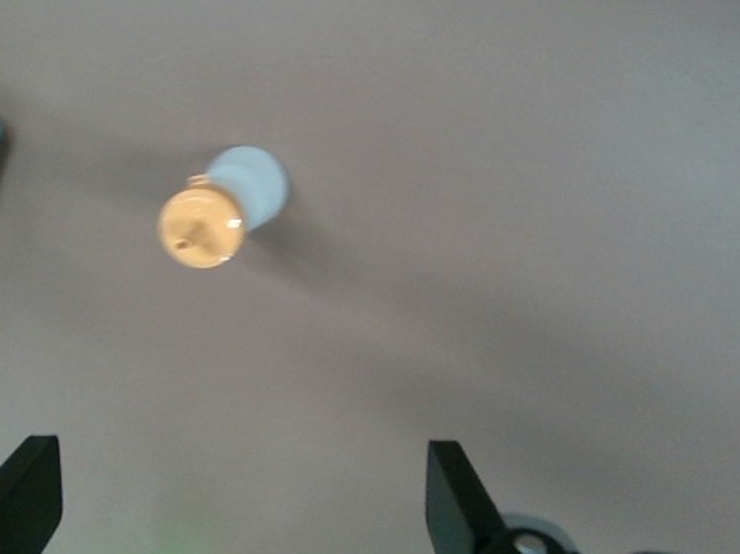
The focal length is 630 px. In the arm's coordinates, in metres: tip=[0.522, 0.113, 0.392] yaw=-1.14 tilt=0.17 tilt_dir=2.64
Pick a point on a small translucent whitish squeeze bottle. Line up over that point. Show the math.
Small translucent whitish squeeze bottle: pixel (241, 191)
Spot straight below the gripper: (333, 197)
Gap right in the picture ~ -0.058 m
Gap up in the picture ~ 0.022 m
Picture right, in the arm's axes = (cos(yaw), sin(yaw)) = (cos(-1.14), sin(-1.14)) = (0.418, -0.909)
Picture up, in the arm's axes = (-sin(yaw), cos(yaw)) = (0.909, 0.418)
Move = gap right * picture right + gap up * picture up = -0.058 * (0.418, -0.909) + 0.022 * (0.909, 0.418) = (-0.004, 0.062) m
Goal = tip + move = (0.522, 0.113) + (-0.004, 0.062) = (0.518, 0.175) m
Distance to move = sqrt((-0.004)**2 + 0.062**2) = 0.062 m
Lined up to begin with (within 0.02 m)? 0.062 >= 0.02, so no
